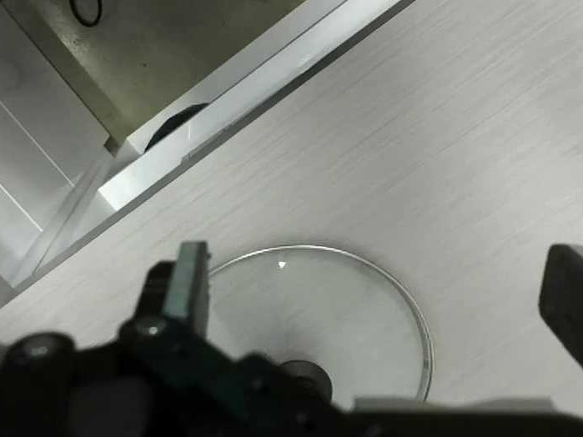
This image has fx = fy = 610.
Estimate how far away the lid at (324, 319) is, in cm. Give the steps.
Actual size ≈ 10.6 cm
Opposite edges: (306, 360), (355, 255)
Apparent size = √((355 − 306)² + (360 − 255)²) = 116 px
Depth = focal length × actual size ÷ apparent size = 610 × 10.6 ÷ 116 = 55.7 cm
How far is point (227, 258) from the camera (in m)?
0.51
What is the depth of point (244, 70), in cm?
117.3
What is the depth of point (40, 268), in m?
0.54
